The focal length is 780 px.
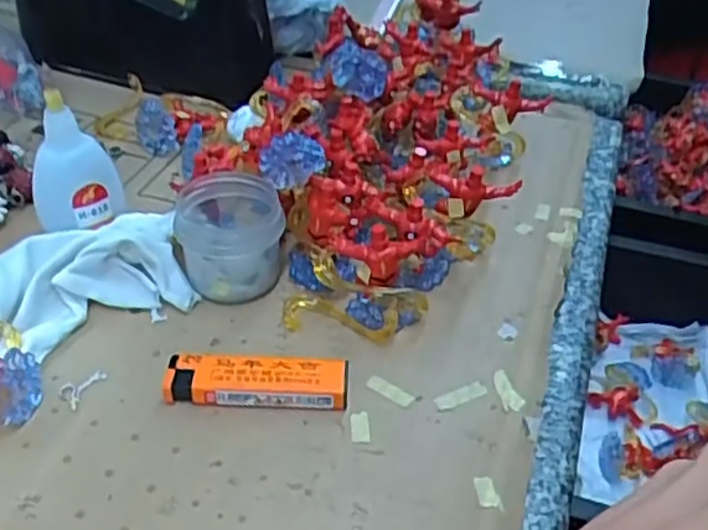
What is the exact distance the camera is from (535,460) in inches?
13.40

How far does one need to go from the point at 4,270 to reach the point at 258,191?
132mm

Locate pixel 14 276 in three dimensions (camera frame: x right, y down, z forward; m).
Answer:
(-0.168, 0.006, 0.383)

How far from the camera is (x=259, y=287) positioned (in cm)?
39.9

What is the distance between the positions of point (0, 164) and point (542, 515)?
372 mm

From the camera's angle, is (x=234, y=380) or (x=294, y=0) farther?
(x=294, y=0)

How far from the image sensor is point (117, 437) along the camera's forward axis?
33.2 centimetres

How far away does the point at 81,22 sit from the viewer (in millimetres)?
632

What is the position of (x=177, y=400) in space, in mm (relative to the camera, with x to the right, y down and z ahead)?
(-78, 60, 345)

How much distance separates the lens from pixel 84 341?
1.231ft

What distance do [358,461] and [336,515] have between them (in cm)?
2.7

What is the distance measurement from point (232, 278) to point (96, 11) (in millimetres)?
325

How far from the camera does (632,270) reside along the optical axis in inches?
28.25

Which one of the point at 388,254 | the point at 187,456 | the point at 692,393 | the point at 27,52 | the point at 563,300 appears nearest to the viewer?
the point at 187,456

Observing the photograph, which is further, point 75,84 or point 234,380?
point 75,84

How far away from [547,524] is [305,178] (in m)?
0.20

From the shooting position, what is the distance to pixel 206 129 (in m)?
0.52

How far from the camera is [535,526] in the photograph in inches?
12.43

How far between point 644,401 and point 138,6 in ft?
1.69

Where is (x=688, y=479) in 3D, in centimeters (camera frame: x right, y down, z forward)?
(9.5, 6.1, 22.3)

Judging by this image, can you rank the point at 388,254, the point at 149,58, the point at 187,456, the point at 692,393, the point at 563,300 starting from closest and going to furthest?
the point at 187,456 < the point at 388,254 < the point at 563,300 < the point at 149,58 < the point at 692,393

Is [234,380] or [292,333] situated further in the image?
[292,333]

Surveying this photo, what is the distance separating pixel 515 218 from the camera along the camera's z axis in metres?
0.46
